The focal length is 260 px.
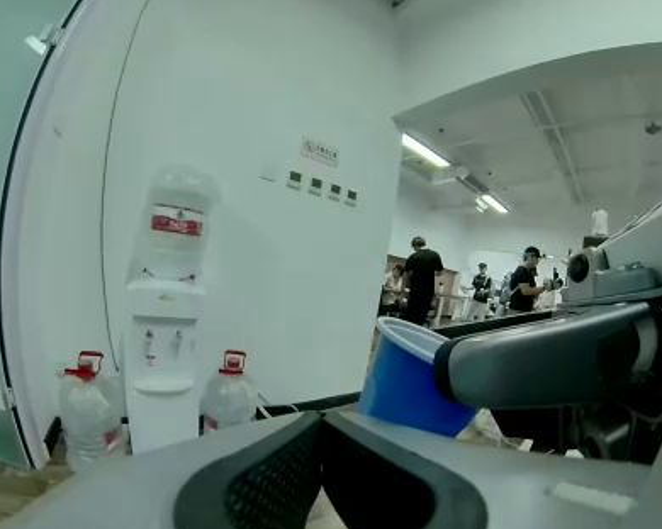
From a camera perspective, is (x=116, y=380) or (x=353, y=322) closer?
(x=116, y=380)

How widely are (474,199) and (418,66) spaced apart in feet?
13.599

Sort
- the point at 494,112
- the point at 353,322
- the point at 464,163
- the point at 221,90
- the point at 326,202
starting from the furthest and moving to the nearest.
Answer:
1. the point at 464,163
2. the point at 494,112
3. the point at 353,322
4. the point at 326,202
5. the point at 221,90

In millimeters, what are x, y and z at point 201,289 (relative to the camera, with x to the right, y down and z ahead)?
(-523, 93, 957)

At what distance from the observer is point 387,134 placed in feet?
5.761

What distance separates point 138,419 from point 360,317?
1424 millimetres

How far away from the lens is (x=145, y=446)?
0.771 metres

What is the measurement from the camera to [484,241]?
5.751m

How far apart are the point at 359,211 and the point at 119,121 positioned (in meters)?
1.390

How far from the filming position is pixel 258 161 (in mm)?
1263

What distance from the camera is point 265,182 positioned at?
1.292 m

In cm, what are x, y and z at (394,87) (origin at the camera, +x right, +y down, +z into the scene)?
(49.1, -135.8, 176.6)

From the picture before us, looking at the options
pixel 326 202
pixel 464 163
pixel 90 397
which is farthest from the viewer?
pixel 464 163

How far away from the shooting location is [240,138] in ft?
3.915

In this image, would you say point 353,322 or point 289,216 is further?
point 353,322

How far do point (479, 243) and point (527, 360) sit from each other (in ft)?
22.033

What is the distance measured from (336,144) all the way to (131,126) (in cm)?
110.5

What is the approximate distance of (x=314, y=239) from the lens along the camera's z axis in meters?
1.490

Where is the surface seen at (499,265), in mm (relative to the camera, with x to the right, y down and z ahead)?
(3936, -48, 5455)

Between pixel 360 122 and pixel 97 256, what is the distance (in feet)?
5.459

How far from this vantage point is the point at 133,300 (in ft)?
2.488

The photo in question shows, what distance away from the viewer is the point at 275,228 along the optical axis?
1.346m

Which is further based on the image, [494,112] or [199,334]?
[494,112]
